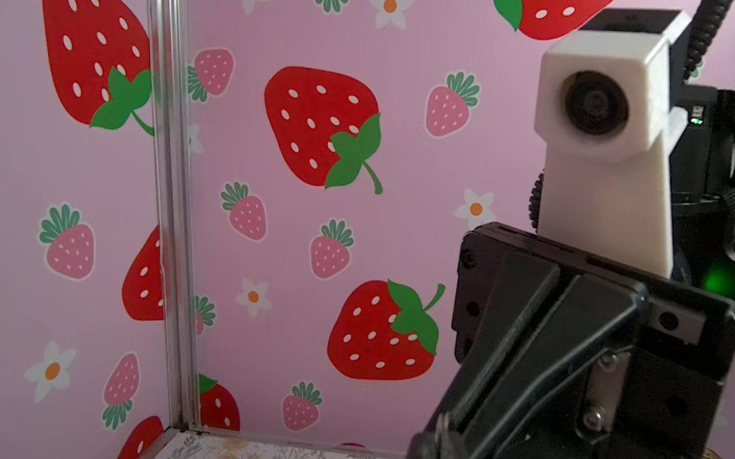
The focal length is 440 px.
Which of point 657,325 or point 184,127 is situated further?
point 184,127

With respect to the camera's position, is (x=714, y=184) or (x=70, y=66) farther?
(x=70, y=66)

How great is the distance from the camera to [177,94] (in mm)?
726

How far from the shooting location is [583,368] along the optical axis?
0.125 meters

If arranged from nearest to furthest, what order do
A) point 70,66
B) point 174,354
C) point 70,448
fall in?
point 70,66 → point 70,448 → point 174,354

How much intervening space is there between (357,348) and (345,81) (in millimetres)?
399

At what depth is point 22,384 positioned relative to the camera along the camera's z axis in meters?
0.579

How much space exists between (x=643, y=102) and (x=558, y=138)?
0.099ft

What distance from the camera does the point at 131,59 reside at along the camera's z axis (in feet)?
2.205

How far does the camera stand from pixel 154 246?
758mm

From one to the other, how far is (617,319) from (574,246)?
0.135 ft

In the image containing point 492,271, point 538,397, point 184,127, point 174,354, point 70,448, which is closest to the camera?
point 538,397

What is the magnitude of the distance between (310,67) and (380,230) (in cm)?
25.2

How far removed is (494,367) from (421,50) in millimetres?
569

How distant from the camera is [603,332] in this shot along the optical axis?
0.125 meters

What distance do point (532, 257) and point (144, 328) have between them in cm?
72.7

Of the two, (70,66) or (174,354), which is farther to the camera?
(174,354)

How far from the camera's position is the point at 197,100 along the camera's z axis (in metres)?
0.734

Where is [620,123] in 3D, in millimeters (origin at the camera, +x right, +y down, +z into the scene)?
(76, -30, 121)

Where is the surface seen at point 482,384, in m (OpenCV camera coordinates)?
(0.032, 0.040, 0.122)

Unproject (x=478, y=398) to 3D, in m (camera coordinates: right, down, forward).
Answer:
(0.031, 0.043, 0.120)

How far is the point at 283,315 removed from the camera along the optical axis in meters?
0.776

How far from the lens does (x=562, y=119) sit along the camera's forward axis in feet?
0.442
